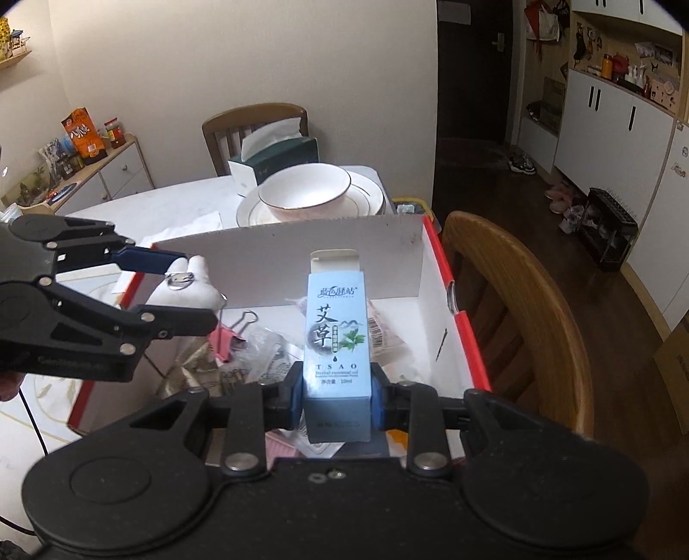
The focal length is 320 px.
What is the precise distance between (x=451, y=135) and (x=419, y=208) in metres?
1.821

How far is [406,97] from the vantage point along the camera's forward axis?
3.460ft

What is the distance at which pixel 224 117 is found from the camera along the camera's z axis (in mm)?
1067

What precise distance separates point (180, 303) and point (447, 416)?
0.536 ft

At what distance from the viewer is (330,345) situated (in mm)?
138

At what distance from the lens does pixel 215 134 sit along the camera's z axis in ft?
3.689

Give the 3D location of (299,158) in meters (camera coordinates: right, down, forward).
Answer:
(-0.071, -0.248, 0.545)

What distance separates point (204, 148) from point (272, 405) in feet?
4.614

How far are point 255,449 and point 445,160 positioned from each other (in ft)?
8.696

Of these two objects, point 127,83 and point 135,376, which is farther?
point 127,83

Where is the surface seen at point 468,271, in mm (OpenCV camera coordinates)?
(199, -36, 463)

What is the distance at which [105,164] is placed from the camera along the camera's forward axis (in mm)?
943

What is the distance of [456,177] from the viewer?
2134 millimetres

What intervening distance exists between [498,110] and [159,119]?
108.37 inches

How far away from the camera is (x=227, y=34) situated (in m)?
0.847

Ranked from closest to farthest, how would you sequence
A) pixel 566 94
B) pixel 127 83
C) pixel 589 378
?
pixel 589 378
pixel 127 83
pixel 566 94

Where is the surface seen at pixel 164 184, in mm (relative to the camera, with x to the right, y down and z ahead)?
(-829, -529, 1308)

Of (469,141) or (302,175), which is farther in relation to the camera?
(469,141)

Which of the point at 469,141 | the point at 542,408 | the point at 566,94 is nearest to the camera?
the point at 542,408

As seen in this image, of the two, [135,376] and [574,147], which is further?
[574,147]

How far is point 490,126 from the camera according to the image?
246.2 centimetres

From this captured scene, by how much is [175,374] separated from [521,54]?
313.2 cm

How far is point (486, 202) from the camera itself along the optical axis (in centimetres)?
189.6
